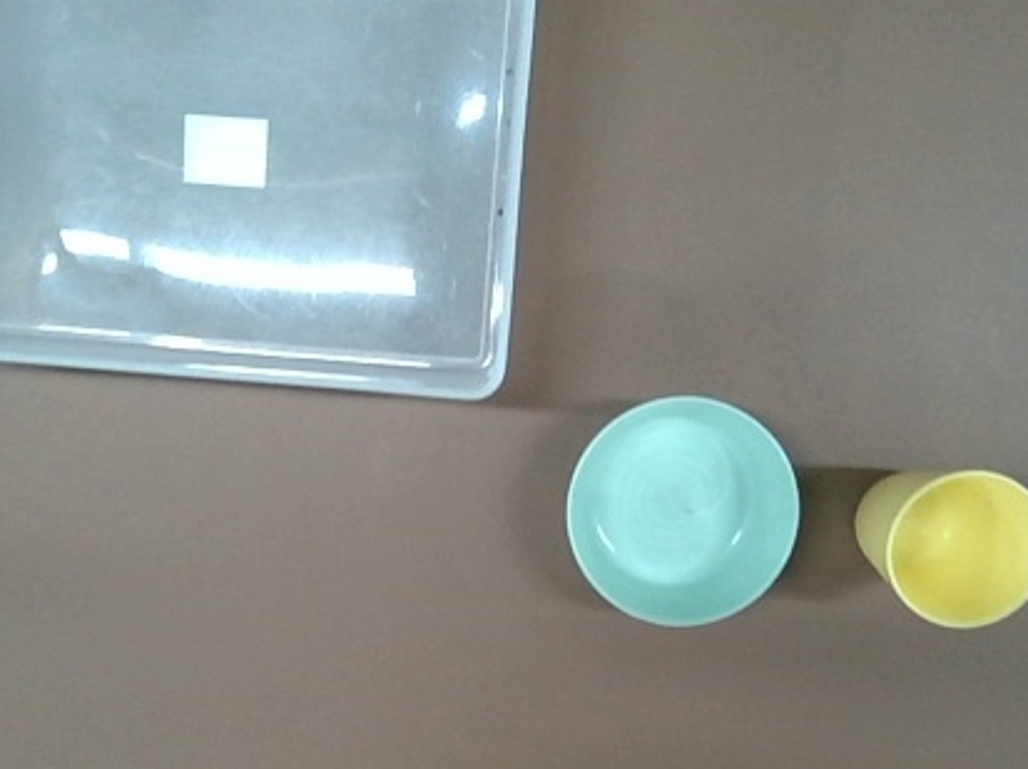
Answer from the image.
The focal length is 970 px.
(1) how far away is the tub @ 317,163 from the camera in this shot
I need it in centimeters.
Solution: Its depth is about 51.8cm.
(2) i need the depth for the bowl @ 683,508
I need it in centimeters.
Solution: Roughly 54.2cm.
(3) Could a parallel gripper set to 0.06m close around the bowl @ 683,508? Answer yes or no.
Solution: no
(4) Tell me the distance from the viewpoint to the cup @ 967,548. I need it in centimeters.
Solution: It's roughly 50.9cm from the lens.
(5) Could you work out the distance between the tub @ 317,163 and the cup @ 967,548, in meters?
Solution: The distance is about 0.404m.
